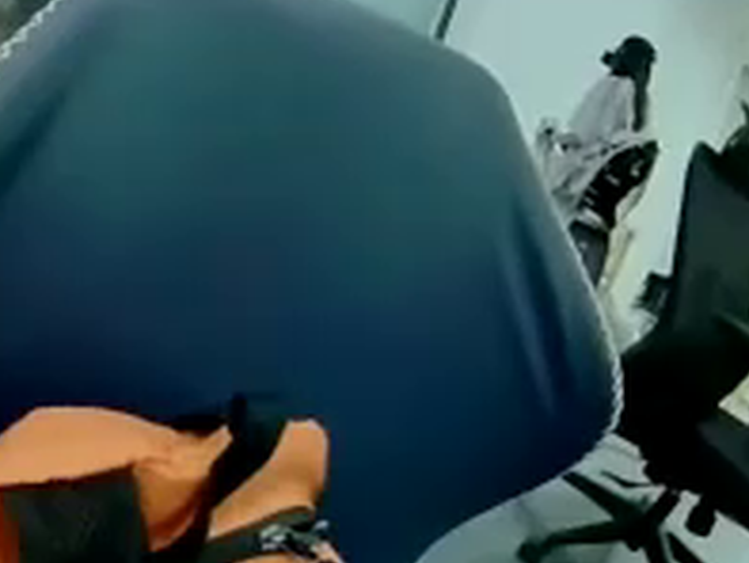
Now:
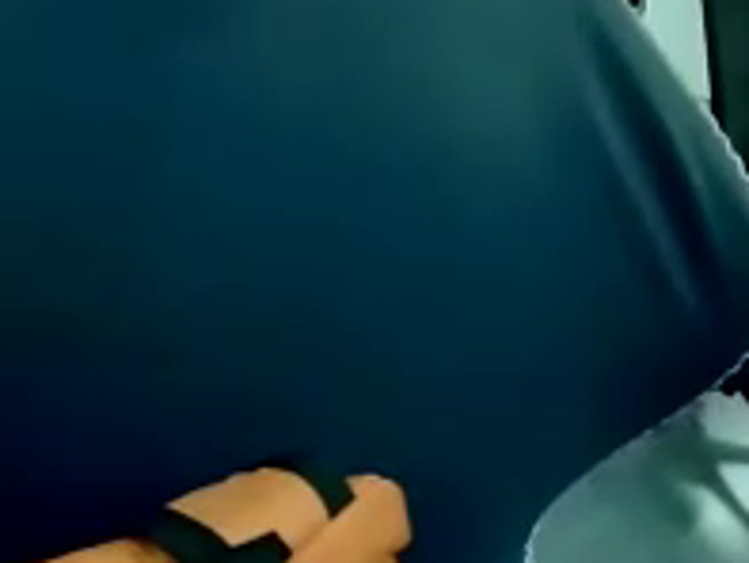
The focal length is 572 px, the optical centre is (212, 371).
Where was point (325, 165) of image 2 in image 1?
[327, 267]
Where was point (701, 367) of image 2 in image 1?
[552, 459]
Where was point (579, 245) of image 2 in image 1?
[477, 355]
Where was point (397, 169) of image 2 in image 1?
[368, 279]
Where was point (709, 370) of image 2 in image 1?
[557, 465]
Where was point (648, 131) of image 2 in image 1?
[542, 294]
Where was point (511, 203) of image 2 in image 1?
[435, 317]
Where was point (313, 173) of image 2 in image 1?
[320, 269]
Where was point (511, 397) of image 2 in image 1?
[412, 444]
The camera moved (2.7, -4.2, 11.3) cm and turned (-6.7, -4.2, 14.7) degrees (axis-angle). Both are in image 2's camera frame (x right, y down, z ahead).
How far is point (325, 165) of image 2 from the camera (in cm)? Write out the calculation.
In image 1: (327, 267)
Lens distortion: too large to triangulate
Estimated depth: about 16.1 cm
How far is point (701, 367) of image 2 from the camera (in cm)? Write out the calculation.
In image 1: (552, 459)
Lens distortion: too large to triangulate
Estimated depth: about 23.5 cm
